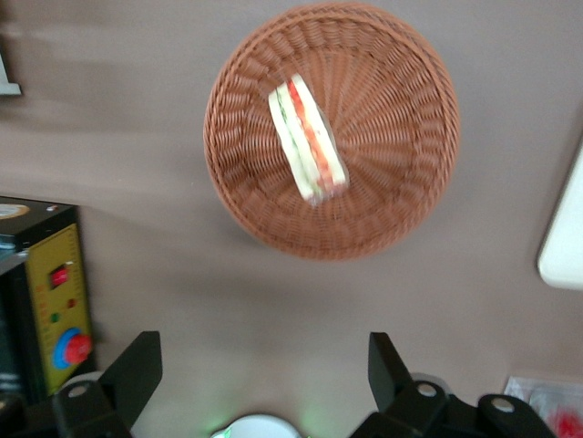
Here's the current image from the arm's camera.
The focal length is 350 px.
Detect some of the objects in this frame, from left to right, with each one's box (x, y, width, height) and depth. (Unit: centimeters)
black yellow control box: [0, 197, 96, 206], 47.2 cm
brown wicker basket: [204, 3, 255, 256], 43.0 cm
wrapped sandwich: [269, 75, 80, 131], 35.6 cm

